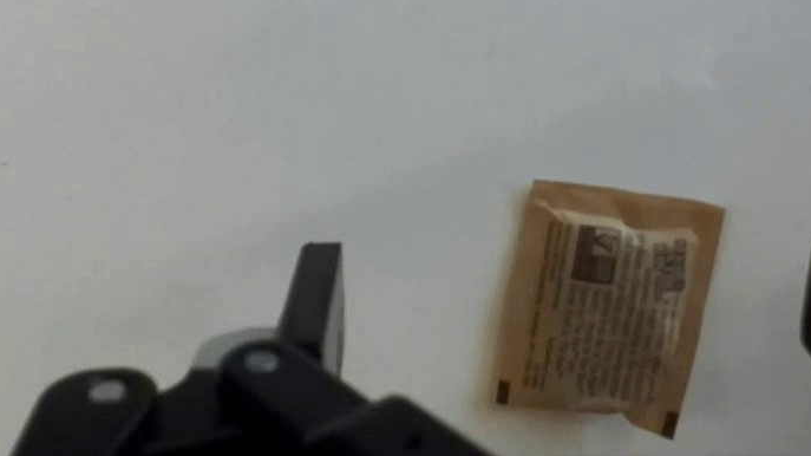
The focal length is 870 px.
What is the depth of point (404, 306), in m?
0.229
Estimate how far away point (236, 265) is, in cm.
22.6
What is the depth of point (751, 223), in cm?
22.5
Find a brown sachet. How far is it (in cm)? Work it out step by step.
Position in the image: (608, 284)
Opposite edges: (584, 410), (626, 191)
Apparent size = sqrt((626 - 584)^2 + (410 - 191)^2) = 223 px
Actual size: about 6.1 cm
Depth = focal length * actual size / apparent size = 870 * 6.1 / 223 = 23.8 cm
